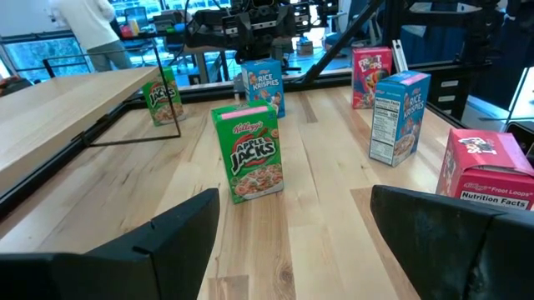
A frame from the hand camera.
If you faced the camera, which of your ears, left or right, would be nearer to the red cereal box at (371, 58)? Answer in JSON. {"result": "left"}
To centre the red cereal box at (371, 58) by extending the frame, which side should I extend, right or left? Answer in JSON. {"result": "right"}
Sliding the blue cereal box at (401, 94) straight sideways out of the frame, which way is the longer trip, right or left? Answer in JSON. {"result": "left"}
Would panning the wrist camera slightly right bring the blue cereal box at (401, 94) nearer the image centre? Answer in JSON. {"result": "yes"}
